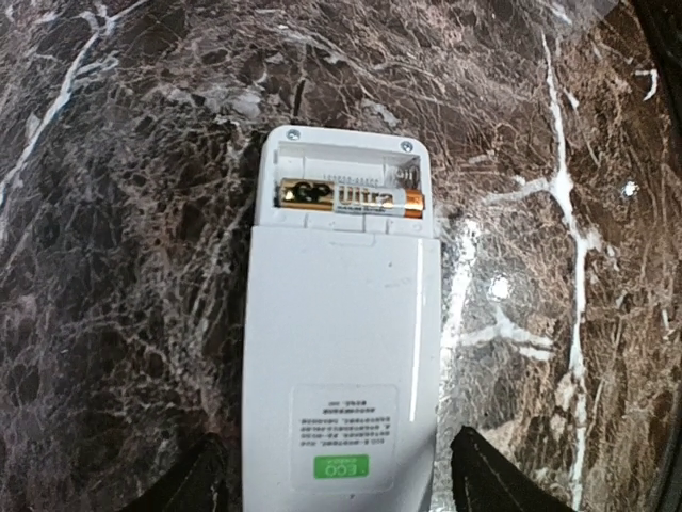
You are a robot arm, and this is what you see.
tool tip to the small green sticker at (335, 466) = 6 millimeters
